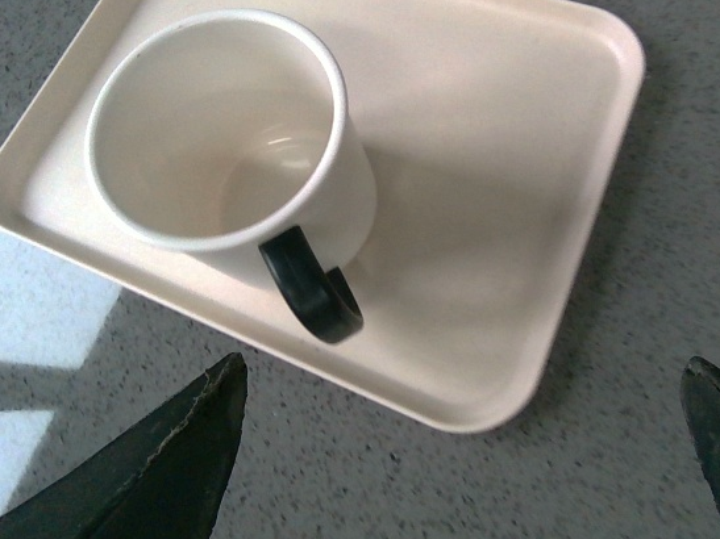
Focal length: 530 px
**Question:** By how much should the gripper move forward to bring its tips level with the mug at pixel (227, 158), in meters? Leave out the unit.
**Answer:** 0.171

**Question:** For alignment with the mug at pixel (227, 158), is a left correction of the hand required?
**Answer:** Yes

